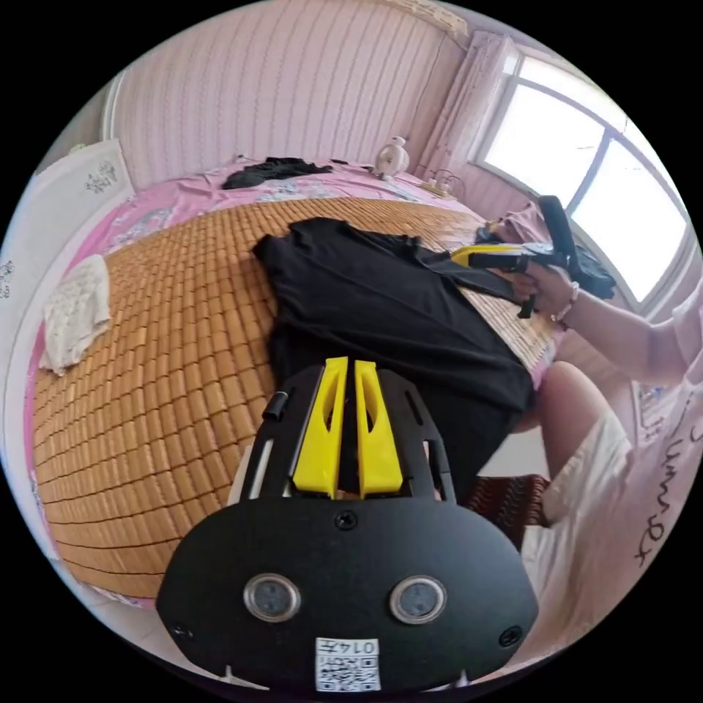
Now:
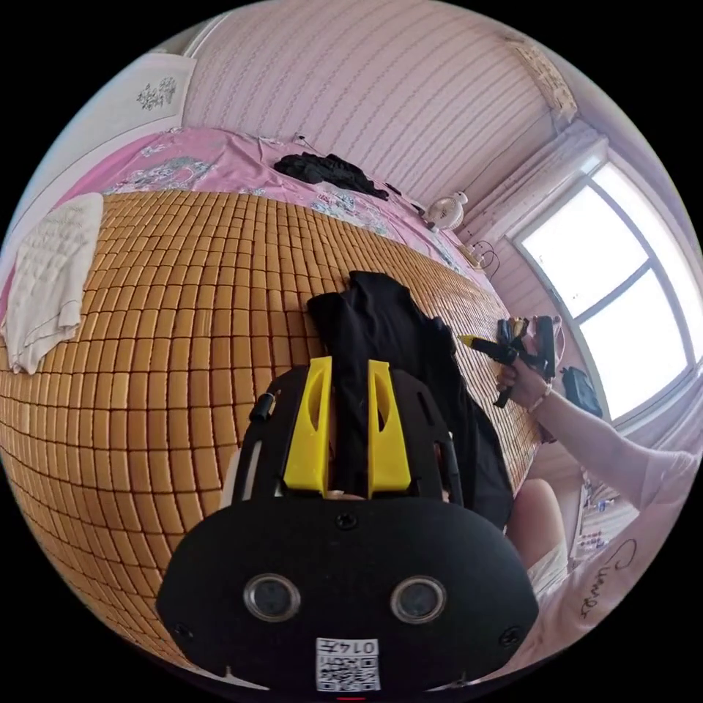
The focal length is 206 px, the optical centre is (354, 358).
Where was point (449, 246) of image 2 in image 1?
[407, 187]
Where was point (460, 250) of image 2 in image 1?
[422, 186]
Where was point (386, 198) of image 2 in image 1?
[330, 170]
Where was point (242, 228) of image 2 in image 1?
[205, 234]
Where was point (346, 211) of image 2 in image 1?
[288, 193]
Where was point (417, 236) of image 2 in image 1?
[365, 187]
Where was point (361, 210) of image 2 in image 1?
[303, 187]
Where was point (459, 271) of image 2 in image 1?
[419, 201]
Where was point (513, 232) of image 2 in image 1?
[472, 154]
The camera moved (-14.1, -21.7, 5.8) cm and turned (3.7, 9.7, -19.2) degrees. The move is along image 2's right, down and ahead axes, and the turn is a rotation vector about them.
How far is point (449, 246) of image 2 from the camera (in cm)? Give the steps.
Same point in image 1: (407, 187)
Lens distortion: too large to triangulate
Depth ~ 139.6 cm
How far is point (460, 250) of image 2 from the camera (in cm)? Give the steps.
Same point in image 1: (422, 186)
Lens distortion: too large to triangulate
Depth ~ 158.4 cm
